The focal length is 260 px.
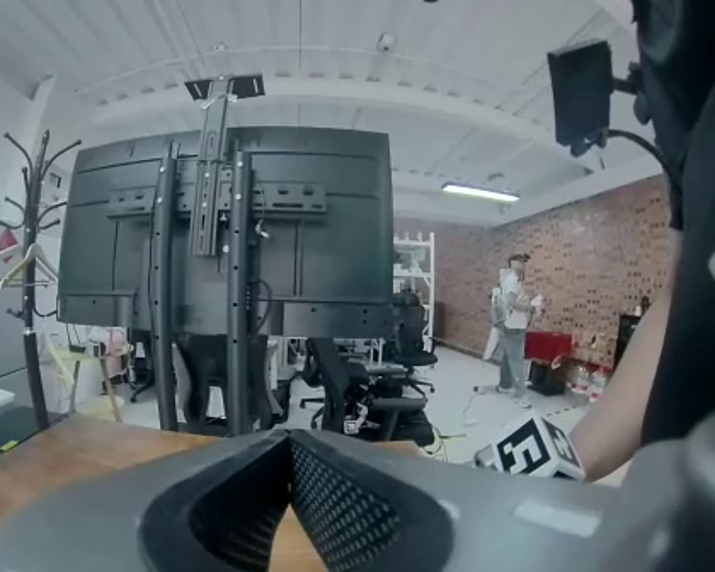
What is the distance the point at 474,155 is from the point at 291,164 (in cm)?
296.9

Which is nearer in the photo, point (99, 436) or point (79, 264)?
point (99, 436)

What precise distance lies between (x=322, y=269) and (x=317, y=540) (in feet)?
2.220

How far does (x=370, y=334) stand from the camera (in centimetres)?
73.9

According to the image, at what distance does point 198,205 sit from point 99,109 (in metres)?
2.550

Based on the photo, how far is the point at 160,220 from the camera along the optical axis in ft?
1.703

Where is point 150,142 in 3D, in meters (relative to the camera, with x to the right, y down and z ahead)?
(-0.660, -0.513, 0.634)

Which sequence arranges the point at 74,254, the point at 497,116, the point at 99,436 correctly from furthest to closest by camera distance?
the point at 497,116 > the point at 74,254 > the point at 99,436

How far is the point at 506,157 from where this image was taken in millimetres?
2893

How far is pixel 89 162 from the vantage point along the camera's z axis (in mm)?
579

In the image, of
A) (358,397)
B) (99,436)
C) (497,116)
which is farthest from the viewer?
(497,116)

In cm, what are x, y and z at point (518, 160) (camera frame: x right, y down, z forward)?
(201.8, -153.2, 292.7)

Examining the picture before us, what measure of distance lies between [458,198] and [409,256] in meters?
1.551

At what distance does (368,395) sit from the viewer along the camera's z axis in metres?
1.308

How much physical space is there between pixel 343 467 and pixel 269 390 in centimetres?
127.0

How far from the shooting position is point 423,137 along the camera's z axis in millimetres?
2650

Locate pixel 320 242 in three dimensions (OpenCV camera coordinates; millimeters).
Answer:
(-102, -126, 734)

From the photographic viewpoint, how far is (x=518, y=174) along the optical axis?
3221mm

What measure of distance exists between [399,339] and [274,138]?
7.696 ft

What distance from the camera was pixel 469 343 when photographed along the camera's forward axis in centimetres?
424.3

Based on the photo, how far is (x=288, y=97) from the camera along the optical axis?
1.882 m

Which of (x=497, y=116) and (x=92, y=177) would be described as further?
(x=497, y=116)

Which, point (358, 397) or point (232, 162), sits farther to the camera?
point (358, 397)
